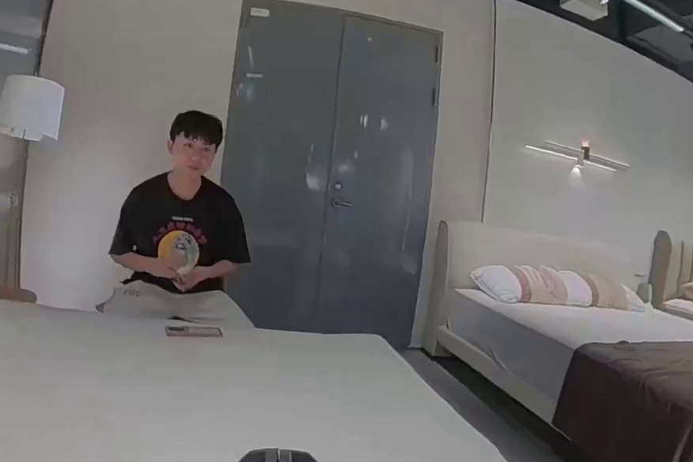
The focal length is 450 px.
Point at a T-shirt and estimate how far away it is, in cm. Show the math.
Pixel: (199, 230)
Edges: (122, 207), (246, 238)
Apparent span = sqrt((246 - 122)**2 + (238 - 207)**2) = 128 px
Actual span ~ 49.8 cm
Depth = focal length * actual span / apparent span = 450 * 49.8 / 128 = 175.1 cm
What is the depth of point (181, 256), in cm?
166.4
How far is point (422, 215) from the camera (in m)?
3.056
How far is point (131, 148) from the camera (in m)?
2.735
